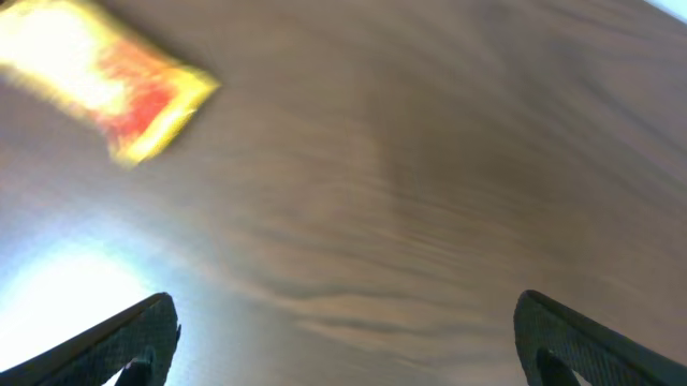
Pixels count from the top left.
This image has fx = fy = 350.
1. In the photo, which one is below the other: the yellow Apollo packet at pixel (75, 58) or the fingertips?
the fingertips
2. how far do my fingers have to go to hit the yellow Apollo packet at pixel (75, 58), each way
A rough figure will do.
16 centimeters to the left, then 6 centimeters up, then 15 centimeters forward
